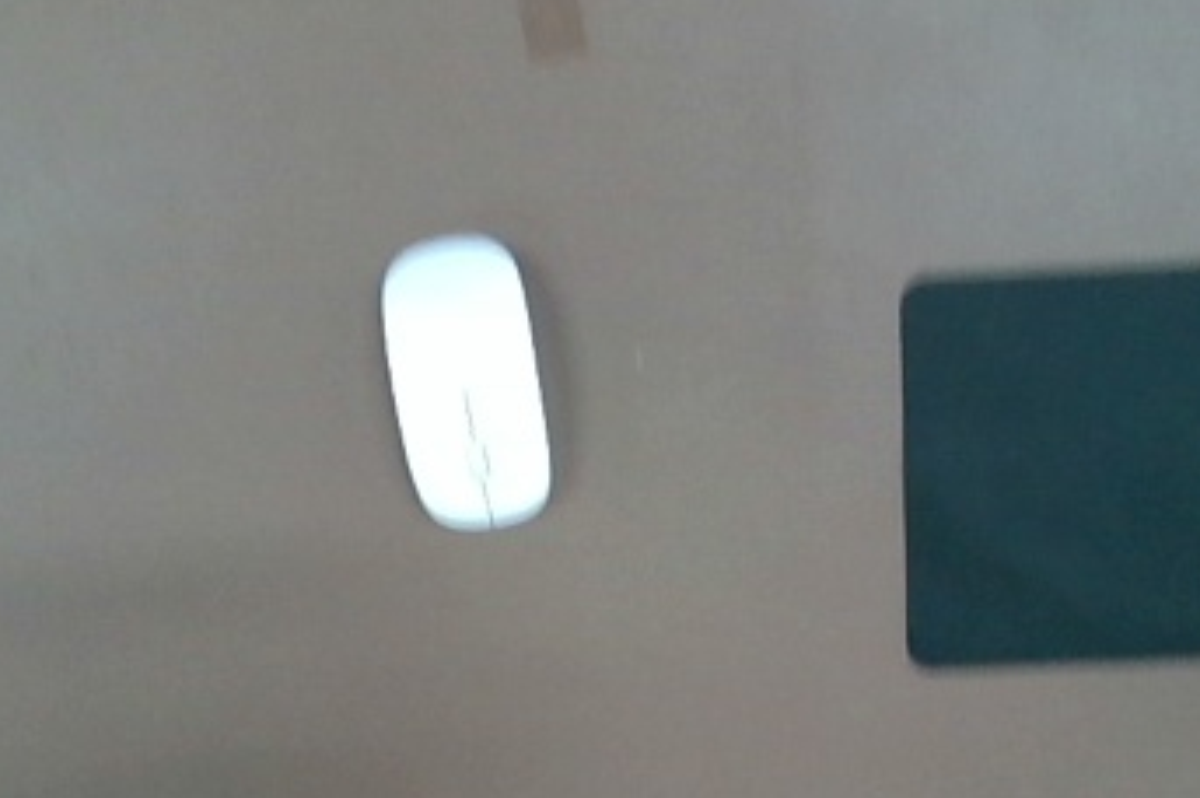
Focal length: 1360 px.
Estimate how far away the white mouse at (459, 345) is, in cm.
54.8
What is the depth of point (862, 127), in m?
0.530
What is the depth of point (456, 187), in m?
0.541
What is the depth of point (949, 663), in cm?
56.3
